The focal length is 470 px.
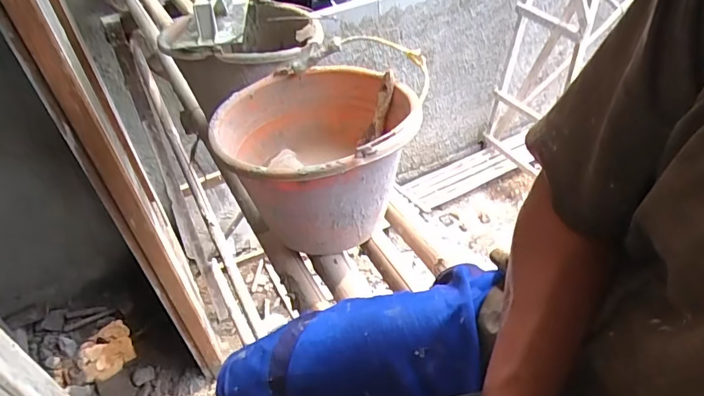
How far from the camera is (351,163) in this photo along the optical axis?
54.7 cm

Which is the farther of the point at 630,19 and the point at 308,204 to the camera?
the point at 308,204

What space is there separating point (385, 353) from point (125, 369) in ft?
8.018

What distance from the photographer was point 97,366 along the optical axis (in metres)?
2.464

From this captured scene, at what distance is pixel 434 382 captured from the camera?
441mm

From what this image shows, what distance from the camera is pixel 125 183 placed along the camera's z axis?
164.4 cm

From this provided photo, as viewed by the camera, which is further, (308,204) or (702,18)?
(308,204)

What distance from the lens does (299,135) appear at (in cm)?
75.3

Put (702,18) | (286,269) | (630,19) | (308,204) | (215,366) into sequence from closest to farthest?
(702,18) → (630,19) → (308,204) → (286,269) → (215,366)

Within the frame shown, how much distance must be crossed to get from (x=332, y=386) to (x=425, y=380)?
0.091 meters

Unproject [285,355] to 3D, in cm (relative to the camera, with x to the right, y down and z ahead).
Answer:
(-7.0, 16.5, 49.4)

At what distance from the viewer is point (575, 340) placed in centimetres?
33.1

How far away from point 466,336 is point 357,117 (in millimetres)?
420

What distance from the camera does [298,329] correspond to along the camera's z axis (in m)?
0.506

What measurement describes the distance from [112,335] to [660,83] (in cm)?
287.4

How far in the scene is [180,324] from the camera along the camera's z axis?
2.030 m

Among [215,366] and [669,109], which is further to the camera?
[215,366]

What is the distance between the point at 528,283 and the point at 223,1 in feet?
2.649

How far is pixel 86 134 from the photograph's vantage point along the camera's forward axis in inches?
58.01

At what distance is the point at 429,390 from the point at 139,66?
163.6cm

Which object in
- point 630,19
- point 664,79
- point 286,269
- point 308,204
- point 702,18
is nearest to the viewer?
point 702,18

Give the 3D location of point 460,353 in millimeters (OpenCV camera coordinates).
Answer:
(102, 145, 439)

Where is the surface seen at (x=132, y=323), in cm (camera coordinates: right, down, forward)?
(-119.9, 68.6, 256.8)
